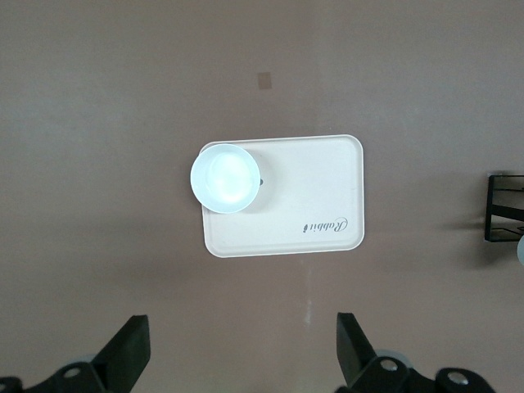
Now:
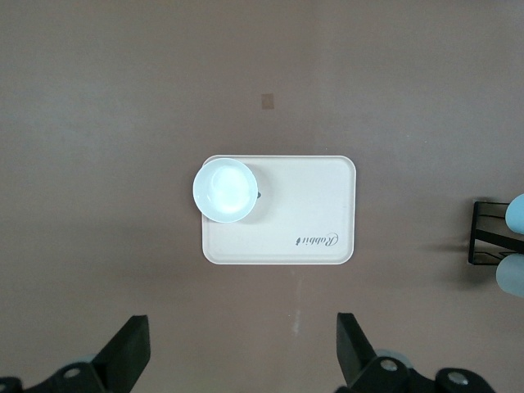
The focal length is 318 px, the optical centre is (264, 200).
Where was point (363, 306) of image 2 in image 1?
[377, 292]
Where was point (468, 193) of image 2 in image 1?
[483, 167]
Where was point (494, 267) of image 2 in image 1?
[514, 243]
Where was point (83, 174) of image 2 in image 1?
[73, 171]
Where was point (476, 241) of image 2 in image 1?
[493, 216]
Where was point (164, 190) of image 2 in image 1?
[160, 182]
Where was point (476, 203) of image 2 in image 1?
[491, 177]
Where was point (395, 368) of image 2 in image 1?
on the gripper
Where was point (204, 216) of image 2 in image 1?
[204, 208]
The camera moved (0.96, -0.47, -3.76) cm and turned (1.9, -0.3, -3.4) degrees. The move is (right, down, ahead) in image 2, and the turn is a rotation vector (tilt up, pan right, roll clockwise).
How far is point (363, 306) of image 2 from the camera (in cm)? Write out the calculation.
In image 1: (377, 292)
Lens distortion: small
Without the rotation = (377, 292) rotated by (-1.9, 0.3, 3.4) degrees = (374, 310)
Disparity in x = 374 - 363 = 11 px
Pixels from centre = 374 - 264 = 110 px
Depth = (focal length × move right - pixels from centre × move ahead) / disparity = (318 × 0.96 - 110 × (-3.76)) / 11 = (305.28 - (-413.6)) / 11 = 718.88 / 11 = 65.4 cm
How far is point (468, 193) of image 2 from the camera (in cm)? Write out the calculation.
In image 1: (483, 167)
Lens distortion: small
Without the rotation = (483, 167) rotated by (-1.9, 0.3, 3.4) degrees = (486, 191)
Disparity in x = 486 - 468 = 18 px
Pixels from centre = 486 - 264 = 222 px
Depth = (focal length × move right - pixels from centre × move ahead) / disparity = (318 × 0.96 - 222 × (-3.76)) / 18 = (305.28 - (-834.72)) / 18 = 1140 / 18 = 63.3 cm
